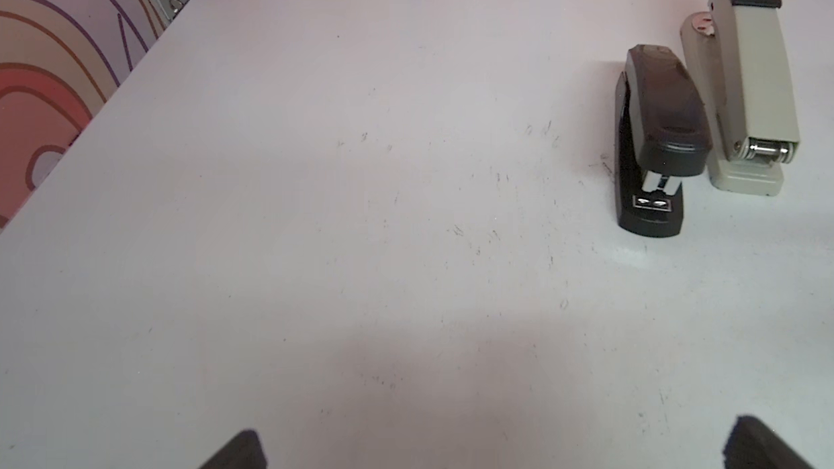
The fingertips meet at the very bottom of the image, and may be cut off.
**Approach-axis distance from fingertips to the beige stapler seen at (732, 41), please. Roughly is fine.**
Around 19 cm forward.

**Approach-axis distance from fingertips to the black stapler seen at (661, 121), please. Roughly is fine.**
Around 12 cm forward.

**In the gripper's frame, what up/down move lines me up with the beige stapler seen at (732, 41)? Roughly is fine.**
It's 5 cm up in the gripper's frame.

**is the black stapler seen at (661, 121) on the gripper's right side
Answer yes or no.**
yes

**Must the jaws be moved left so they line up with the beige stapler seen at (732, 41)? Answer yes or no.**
no

